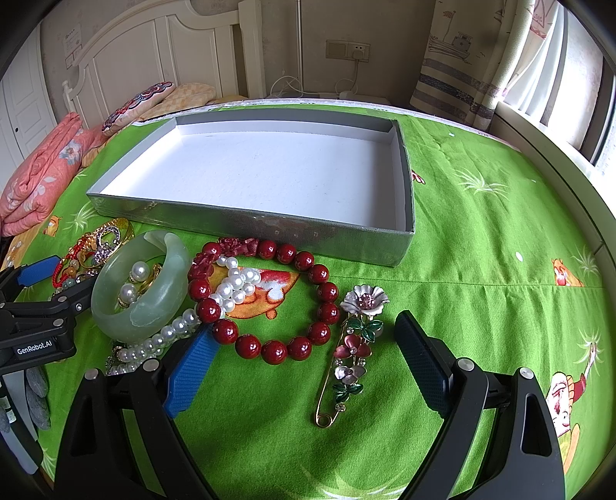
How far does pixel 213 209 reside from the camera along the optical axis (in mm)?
129

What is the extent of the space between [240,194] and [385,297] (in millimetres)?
133

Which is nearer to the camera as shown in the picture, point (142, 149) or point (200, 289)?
point (200, 289)

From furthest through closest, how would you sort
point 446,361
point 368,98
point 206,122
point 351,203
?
1. point 368,98
2. point 206,122
3. point 351,203
4. point 446,361

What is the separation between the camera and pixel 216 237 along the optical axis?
15.3 cm

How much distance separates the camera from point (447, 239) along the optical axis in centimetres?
14.9

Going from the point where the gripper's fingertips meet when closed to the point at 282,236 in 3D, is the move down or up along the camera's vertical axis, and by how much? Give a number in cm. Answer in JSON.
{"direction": "up", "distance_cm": 4.7}

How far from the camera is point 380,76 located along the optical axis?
741 mm

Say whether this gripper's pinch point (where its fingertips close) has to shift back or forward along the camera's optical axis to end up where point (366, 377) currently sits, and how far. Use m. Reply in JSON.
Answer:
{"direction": "back", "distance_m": 0.029}

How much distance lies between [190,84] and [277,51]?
1.331 ft

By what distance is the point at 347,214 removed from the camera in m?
0.163

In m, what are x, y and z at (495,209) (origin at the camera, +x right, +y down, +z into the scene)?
(0.178, -0.043, 0.173)

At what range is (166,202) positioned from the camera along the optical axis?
0.134 metres

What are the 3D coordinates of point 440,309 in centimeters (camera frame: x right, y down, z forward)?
(7.5, 3.2, 11.9)

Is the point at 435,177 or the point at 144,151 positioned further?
the point at 144,151

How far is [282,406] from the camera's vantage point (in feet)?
0.304

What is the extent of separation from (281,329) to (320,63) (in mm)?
1024

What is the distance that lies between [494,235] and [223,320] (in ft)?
0.673

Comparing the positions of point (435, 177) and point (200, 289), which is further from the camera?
point (435, 177)

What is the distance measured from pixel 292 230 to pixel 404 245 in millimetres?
61

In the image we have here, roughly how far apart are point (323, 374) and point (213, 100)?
110.9cm

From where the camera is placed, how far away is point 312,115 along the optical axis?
0.229 metres

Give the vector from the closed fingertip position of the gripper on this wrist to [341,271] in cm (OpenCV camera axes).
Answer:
(1.7, -2.7, 0.8)

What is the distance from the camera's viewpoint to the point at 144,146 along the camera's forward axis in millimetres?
217

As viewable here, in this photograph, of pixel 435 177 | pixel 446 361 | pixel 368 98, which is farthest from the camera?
pixel 368 98

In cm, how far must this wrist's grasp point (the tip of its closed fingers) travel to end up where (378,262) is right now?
5.1

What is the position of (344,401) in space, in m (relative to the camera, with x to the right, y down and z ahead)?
(0.016, 0.066, 0.092)
